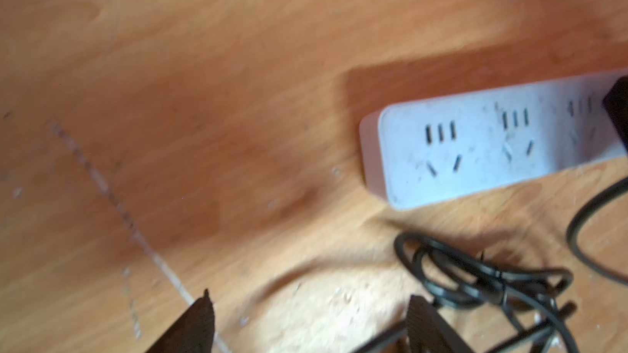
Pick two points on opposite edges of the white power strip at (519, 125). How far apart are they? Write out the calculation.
True span ≈ 4.3 cm
Endpoints: (513, 86), (528, 179)
Apparent span = sqrt((528 - 513)^2 + (179 - 86)^2) = 94 px
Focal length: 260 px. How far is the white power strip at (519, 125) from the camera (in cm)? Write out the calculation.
Distance from the camera = focal length * true span / apparent span = 260 * 4.3 / 94 = 11.9 cm
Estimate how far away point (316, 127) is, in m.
0.132
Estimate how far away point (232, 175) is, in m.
0.124
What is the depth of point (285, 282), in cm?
13.1
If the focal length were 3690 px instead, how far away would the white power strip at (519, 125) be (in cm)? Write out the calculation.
Distance from the camera = focal length * true span / apparent span = 3690 * 4.3 / 94 = 168.8 cm
